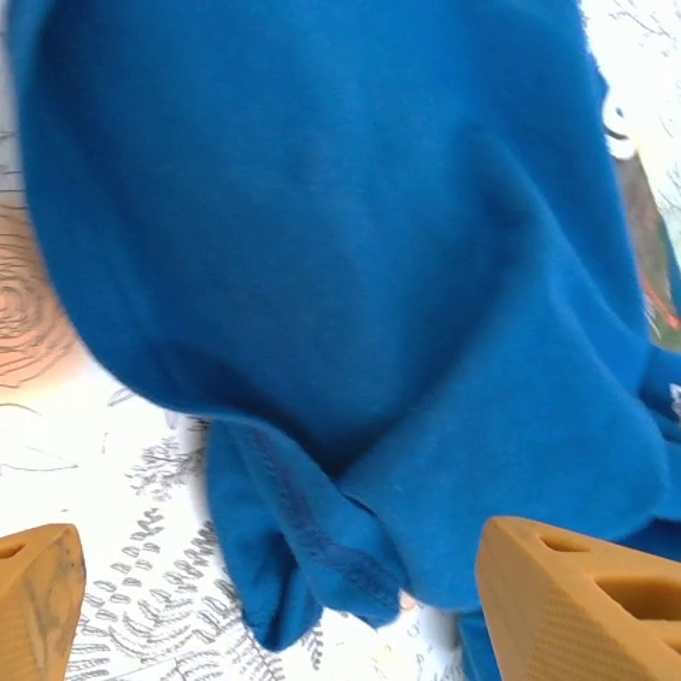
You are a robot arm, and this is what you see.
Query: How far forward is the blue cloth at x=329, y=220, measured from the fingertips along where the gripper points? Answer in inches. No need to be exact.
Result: 2 in more.
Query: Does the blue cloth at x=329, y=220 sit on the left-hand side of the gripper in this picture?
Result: no
